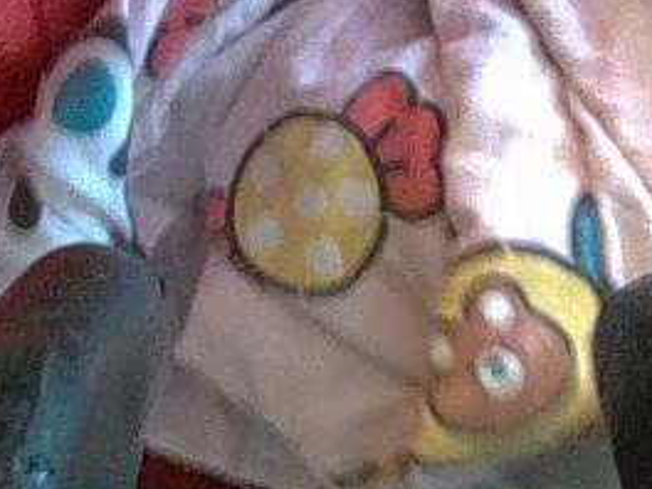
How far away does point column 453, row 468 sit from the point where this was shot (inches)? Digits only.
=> 12.4
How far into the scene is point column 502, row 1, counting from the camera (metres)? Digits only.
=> 0.366
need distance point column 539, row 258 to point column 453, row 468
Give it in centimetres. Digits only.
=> 7.1
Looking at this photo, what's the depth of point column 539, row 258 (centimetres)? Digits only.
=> 30.8
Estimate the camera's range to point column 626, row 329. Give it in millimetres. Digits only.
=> 99
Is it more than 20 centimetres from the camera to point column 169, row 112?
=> yep
